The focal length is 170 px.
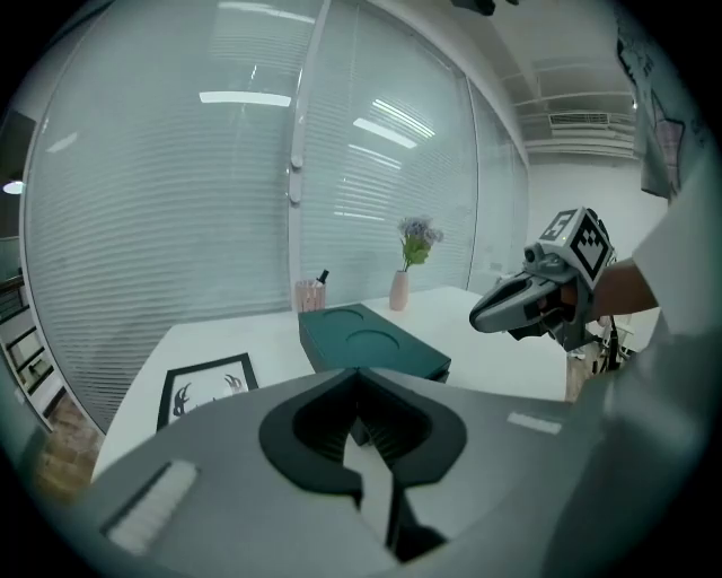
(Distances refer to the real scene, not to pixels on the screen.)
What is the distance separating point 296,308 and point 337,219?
0.310 m

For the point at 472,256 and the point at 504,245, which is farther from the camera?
the point at 504,245

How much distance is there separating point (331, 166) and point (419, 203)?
0.410 meters

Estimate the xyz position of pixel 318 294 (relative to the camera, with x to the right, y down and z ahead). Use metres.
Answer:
(-0.105, 0.019, 0.446)

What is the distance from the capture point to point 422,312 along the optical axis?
550 millimetres

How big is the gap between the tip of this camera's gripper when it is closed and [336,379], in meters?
0.028

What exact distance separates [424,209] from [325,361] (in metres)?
0.747

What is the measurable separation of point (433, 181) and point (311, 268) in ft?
2.262

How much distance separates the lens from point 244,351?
294 millimetres

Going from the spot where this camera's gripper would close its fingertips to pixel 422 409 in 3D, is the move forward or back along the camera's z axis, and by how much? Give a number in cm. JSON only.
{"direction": "back", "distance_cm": 5.6}

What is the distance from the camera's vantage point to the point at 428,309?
57.1 centimetres

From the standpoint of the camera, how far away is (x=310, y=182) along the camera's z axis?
0.448 meters

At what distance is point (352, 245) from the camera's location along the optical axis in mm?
572

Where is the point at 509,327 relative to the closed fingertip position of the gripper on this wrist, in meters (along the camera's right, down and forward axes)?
(0.163, -0.007, 0.041)

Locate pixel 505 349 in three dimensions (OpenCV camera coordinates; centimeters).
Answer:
(37.3, 15.8, 33.4)

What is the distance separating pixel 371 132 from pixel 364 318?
0.645m

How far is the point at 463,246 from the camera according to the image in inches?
36.61

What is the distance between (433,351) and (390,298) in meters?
0.330

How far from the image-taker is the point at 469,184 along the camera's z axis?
0.843 metres

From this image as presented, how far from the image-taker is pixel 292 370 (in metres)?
0.267

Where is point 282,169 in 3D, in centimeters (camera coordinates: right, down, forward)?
(-21.3, -33.1, 40.1)

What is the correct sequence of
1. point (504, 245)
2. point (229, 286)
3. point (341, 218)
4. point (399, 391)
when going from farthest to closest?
point (504, 245) > point (341, 218) > point (229, 286) > point (399, 391)

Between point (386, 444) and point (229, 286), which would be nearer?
point (386, 444)

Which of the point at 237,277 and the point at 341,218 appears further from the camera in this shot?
the point at 341,218

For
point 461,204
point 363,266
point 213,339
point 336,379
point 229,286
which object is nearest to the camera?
point 336,379

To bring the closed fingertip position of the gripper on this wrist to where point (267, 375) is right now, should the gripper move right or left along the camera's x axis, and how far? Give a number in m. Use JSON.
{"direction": "left", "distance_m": 0.160}

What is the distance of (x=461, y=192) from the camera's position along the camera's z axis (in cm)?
81.5
